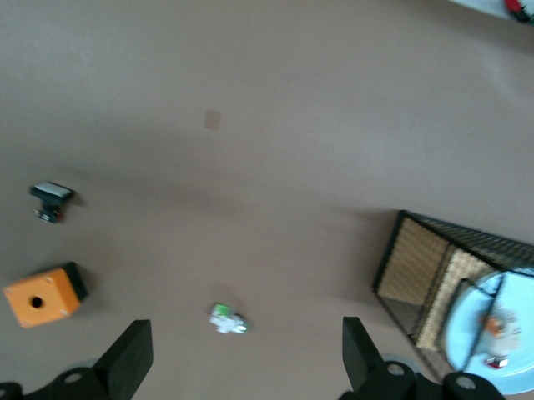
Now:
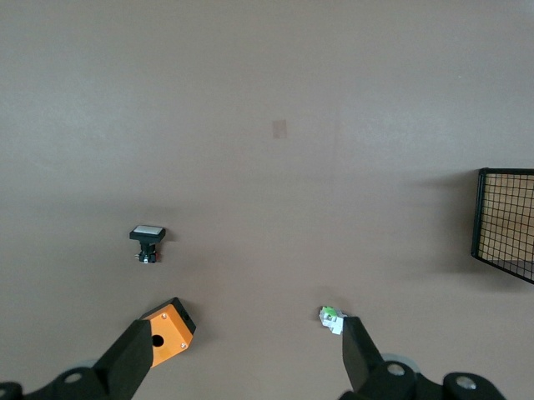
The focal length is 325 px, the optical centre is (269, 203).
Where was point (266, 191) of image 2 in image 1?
[186, 179]
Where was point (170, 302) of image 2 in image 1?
[63, 267]
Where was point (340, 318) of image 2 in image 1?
[230, 319]
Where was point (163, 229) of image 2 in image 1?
[71, 192]
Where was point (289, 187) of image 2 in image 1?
[209, 180]
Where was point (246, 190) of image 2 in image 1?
[165, 173]
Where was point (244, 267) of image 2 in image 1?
[148, 249]
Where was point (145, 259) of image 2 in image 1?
[46, 218]
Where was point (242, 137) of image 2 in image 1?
[172, 118]
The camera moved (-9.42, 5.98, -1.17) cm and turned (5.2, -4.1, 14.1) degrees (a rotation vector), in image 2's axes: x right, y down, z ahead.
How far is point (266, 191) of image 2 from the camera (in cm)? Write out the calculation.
Match in image 1: (186, 179)
Lens distortion: small
With the camera's turn undone = (186, 179) rotated by (-5.2, 4.1, -14.1) degrees = (210, 226)
Shift in x = 210 - 266 = -56 px
Pixels from centre = 210 - 269 = -59 px
Depth = (focal length × move right - pixels from centre × move ahead) / shift = (325 × (-9.42) - (-59) × (-1.17)) / (-56) = (-3061.5 - 69.03) / (-56) = -3130.53 / (-56) = 55.9 cm
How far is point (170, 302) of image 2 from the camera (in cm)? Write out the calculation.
Match in image 1: (63, 267)
Lens distortion: small
With the camera's turn undone = (63, 267) rotated by (-5.2, 4.1, -14.1) degrees = (113, 340)
Shift in x = 113 - 170 = -57 px
Pixels from centre = 113 - 269 = -156 px
Depth = (focal length × move right - pixels from centre × move ahead) / shift = (325 × (-9.42) - (-156) × (-1.17)) / (-57) = (-3061.5 - 182.52) / (-57) = -3244.02 / (-57) = 56.9 cm
